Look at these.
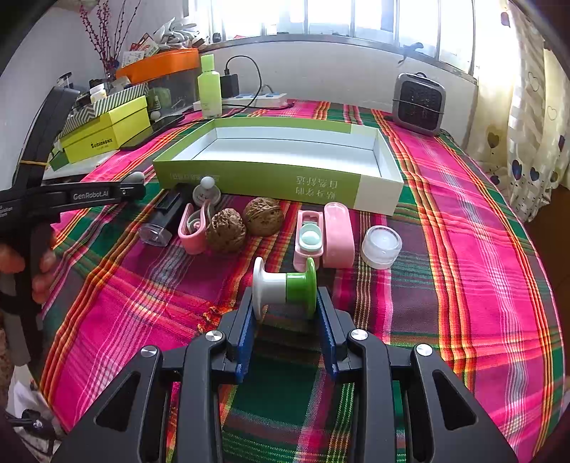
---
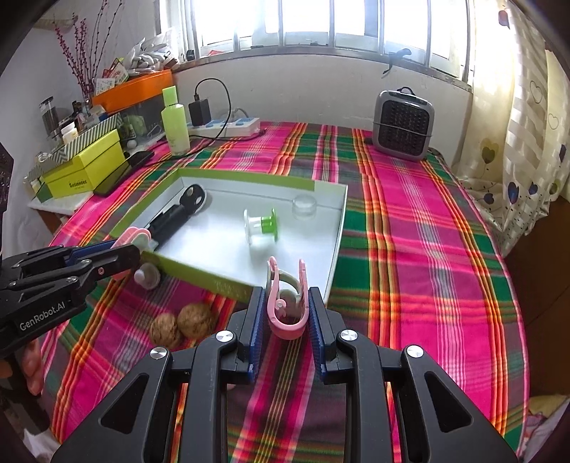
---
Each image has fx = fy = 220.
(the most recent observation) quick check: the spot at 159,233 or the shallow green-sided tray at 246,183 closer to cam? the spot at 159,233
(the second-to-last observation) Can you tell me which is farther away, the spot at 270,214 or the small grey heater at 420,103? the small grey heater at 420,103
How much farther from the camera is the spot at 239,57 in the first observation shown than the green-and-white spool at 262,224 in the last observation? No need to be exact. 32cm
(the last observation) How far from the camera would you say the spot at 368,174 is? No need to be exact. 32cm
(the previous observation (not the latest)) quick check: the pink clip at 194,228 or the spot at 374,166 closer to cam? the pink clip at 194,228
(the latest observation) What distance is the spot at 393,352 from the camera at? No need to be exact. 7cm
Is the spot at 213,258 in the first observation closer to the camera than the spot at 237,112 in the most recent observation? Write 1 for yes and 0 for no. 1
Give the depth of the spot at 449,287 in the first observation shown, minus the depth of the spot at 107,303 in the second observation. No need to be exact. -5cm
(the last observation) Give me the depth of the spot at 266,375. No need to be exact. 14cm
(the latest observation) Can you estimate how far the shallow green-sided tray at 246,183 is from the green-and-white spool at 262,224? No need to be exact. 9cm
